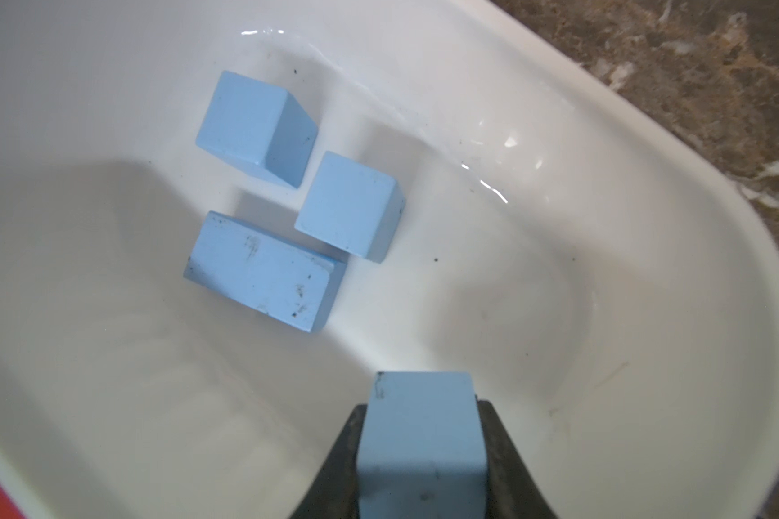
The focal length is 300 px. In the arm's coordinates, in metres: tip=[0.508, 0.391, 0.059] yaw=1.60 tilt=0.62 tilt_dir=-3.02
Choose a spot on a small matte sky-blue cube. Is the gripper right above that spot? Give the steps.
Small matte sky-blue cube: pixel (420, 436)
Going straight down, the gripper lands at: (423, 419)
Gap right in the picture ≈ 0.001 m
Gap up in the picture ≈ 0.005 m, ignoring height (the point only appears below the landing spot because of the viewpoint)
Picture right, in the arm's axes = (cos(yaw), sin(yaw)) = (cos(1.60), sin(1.60)) = (-0.029, 1.000)
Picture up, in the arm's axes = (-sin(yaw), cos(yaw)) = (-1.000, -0.029)
Move = gap right · picture right + gap up · picture up = 0.001 · (-0.029, 1.000) + 0.005 · (-1.000, -0.029) = (-0.005, 0.001) m
Target = tip + move = (0.508, 0.391) + (-0.005, 0.001) = (0.503, 0.392) m
Length of the move = √((-0.005)² + 0.001²) = 0.005 m
Lined up (within 0.02 m)? 0.005 < 0.02, so yes
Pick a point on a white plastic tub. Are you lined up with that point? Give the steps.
White plastic tub: pixel (646, 203)
Going straight down, the gripper lands at: (423, 419)
Gap right in the picture ≈ 0.062 m
Gap up in the picture ≈ 0.059 m
Picture right, in the arm's axes = (cos(yaw), sin(yaw)) = (cos(1.60), sin(1.60)) = (-0.029, 1.000)
Picture up, in the arm's axes = (-sin(yaw), cos(yaw)) = (-1.000, -0.029)
Move = gap right · picture right + gap up · picture up = 0.062 · (-0.029, 1.000) + 0.059 · (-1.000, -0.029) = (-0.061, 0.060) m
Target = tip + move = (0.508, 0.391) + (-0.061, 0.060) = (0.447, 0.451) m
Length of the move = √((-0.061)² + 0.060²) = 0.086 m
Lined up (within 0.02 m)? 0.086 ≥ 0.02, so no
